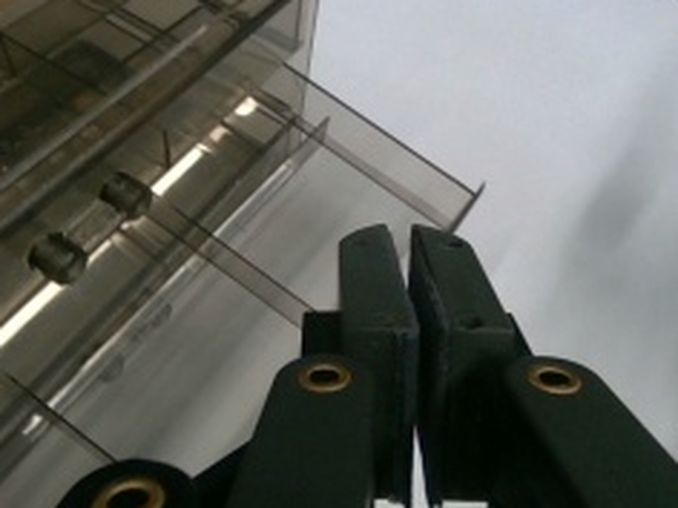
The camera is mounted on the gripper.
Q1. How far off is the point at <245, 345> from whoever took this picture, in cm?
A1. 24.9 cm

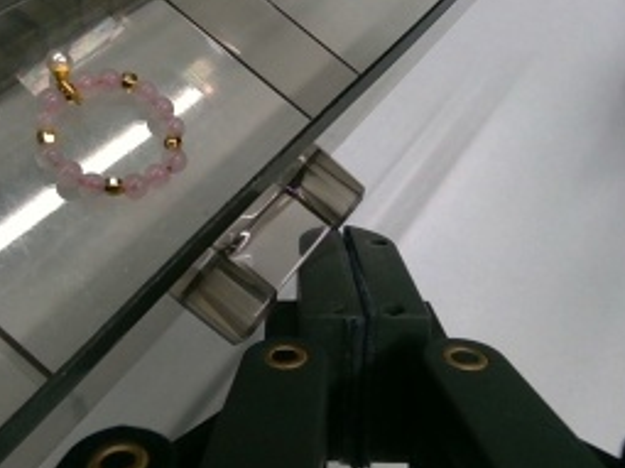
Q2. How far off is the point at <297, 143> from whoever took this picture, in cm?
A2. 15.4 cm

